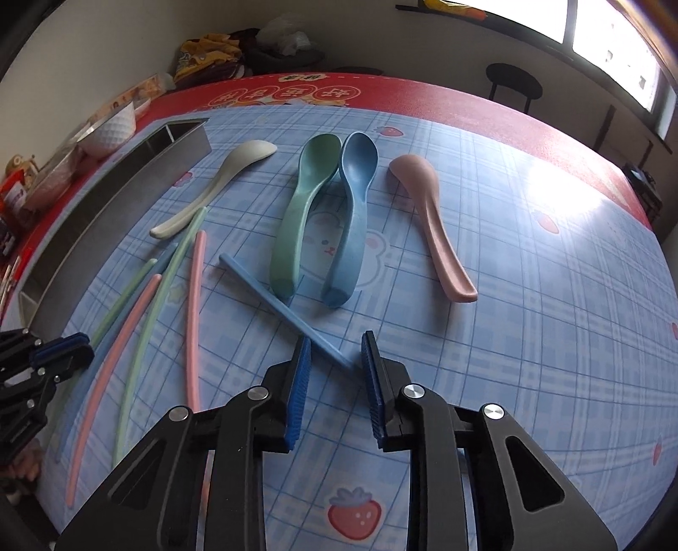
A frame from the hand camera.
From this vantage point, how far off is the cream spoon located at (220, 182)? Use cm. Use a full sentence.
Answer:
The camera sees the cream spoon located at (220, 182) at a depth of 19.9 cm.
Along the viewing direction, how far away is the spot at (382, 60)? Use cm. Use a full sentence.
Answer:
The spot at (382, 60) is at a depth of 81.3 cm.
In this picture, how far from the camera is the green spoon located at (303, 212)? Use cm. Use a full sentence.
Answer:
The estimated depth of the green spoon located at (303, 212) from the camera is 15.2 cm.
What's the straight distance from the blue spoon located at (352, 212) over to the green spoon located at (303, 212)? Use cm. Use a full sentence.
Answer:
Between the blue spoon located at (352, 212) and the green spoon located at (303, 212), the distance is 2.9 cm.
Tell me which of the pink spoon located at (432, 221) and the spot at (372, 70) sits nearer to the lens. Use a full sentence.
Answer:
For the pink spoon located at (432, 221) versus the spot at (372, 70), closer to the camera is the pink spoon located at (432, 221).
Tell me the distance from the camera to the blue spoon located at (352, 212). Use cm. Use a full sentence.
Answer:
The blue spoon located at (352, 212) appears at a camera distance of 14.8 cm.
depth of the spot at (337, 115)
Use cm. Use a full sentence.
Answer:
The distance from the camera to the spot at (337, 115) is 26.9 cm.
